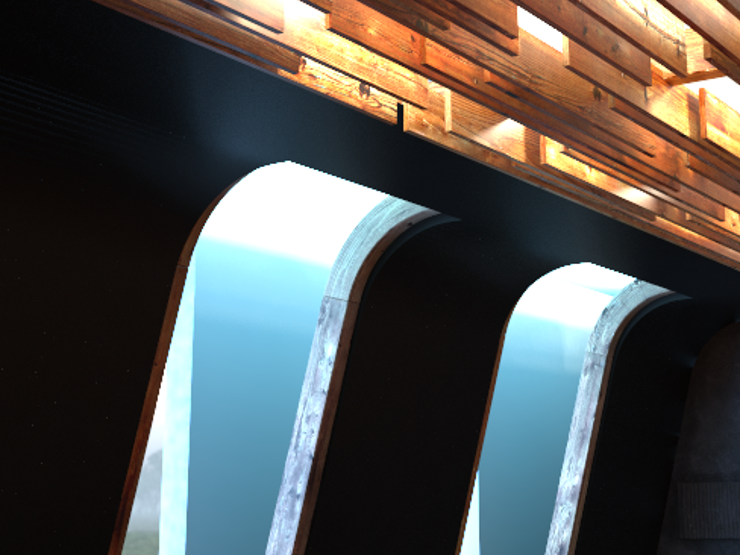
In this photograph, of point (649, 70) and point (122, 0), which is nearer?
point (122, 0)

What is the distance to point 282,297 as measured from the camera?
8.74 m

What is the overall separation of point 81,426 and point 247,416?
8.29 feet

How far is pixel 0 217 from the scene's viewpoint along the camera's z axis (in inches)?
210

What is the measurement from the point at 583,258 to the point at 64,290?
3604 millimetres

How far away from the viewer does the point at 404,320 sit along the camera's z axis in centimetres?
770

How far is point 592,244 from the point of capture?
7744 mm

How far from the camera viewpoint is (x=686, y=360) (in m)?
11.1

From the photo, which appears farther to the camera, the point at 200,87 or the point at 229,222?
the point at 229,222

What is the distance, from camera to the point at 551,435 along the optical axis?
1163 centimetres

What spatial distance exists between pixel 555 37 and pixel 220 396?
3415 mm

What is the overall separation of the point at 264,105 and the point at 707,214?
8.01ft

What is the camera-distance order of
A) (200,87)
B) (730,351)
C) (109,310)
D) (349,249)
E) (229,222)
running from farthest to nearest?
(730,351)
(229,222)
(349,249)
(109,310)
(200,87)

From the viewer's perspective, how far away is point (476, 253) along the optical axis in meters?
7.77

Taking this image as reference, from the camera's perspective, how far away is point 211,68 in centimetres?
465

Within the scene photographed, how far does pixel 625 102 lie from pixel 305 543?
3630 millimetres

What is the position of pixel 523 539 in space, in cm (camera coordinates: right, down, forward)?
(127, 213, 1105)

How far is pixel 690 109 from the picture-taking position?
5.09 meters

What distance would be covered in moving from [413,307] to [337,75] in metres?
3.28

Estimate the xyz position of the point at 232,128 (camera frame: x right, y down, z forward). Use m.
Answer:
(-0.55, -0.60, 5.37)

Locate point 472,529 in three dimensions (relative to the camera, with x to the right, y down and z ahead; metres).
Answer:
(0.80, 1.95, 10.52)

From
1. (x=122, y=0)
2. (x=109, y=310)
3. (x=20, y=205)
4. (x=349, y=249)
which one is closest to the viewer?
(x=122, y=0)

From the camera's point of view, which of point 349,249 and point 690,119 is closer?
point 690,119
